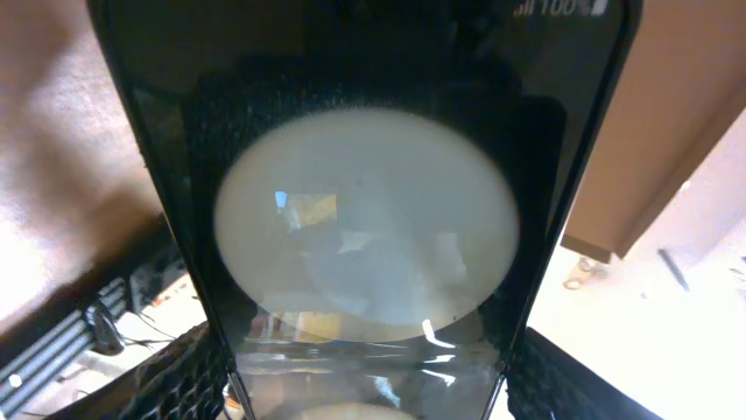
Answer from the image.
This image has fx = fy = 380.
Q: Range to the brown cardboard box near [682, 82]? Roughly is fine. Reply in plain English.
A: Depth: 70 centimetres.
